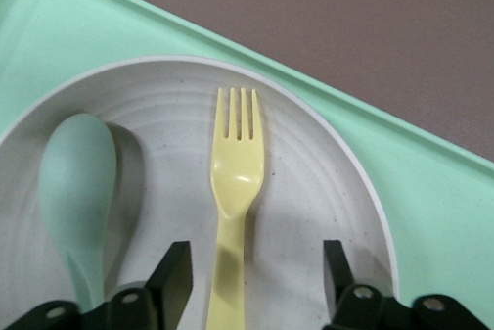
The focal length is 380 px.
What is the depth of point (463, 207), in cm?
17.6
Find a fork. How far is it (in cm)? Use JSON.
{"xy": [237, 164], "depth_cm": 17.7}
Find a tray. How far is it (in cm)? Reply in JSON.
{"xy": [485, 237], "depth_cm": 17.4}
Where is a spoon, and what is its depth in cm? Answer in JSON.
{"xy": [78, 164], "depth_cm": 16.4}
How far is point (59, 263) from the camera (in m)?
0.183
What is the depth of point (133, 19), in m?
0.198
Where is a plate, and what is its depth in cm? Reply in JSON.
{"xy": [317, 196], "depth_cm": 17.9}
